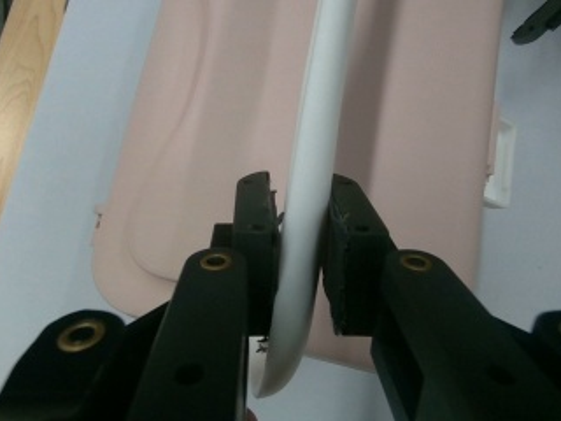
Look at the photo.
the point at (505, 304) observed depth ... 11.0 inches
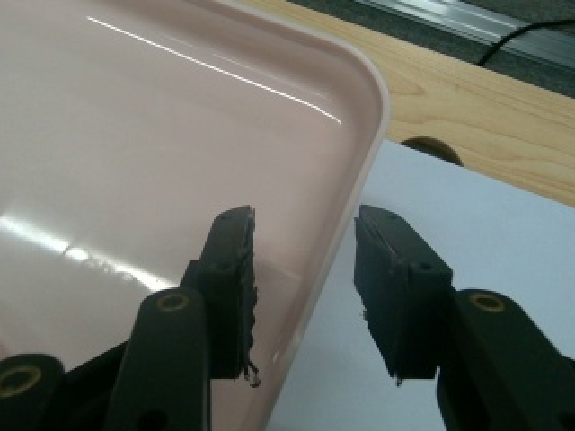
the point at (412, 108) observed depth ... 10.0 inches
